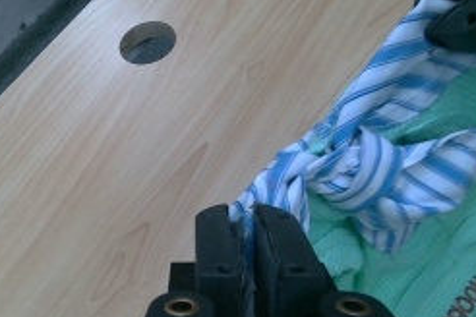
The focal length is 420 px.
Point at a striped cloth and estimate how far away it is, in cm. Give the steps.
Pixel: (391, 182)
Opposite edges: (341, 96), (458, 204)
Size in pixels = √((458 - 341)² + (204 - 96)²) = 159 px
True size ≈ 4.3 cm
Distance from the camera = focal length · true size / size in pixels = 420 · 4.3 / 159 = 11.4 cm
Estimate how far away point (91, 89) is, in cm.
34.2
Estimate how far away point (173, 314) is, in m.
0.069
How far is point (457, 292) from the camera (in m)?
0.210
